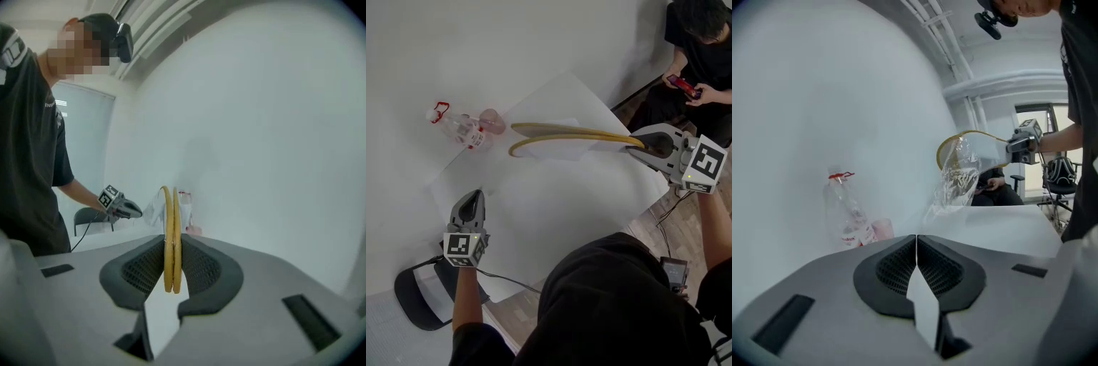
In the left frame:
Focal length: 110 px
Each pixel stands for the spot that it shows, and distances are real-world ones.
### Can you measure the spot at (141, 157) to the spot at (142, 109)? Roughly is fine. Don't use digits.
sixty-three centimetres

### what is distance between the spot at (86, 121) and the spot at (195, 128)
Roughly is fine. Don't use digits.
one hundred forty-four centimetres

### Where along the depth axis is the spot at (142, 109), counting from the camera? Roughly is fine. Don't use digits.
one hundred seven centimetres

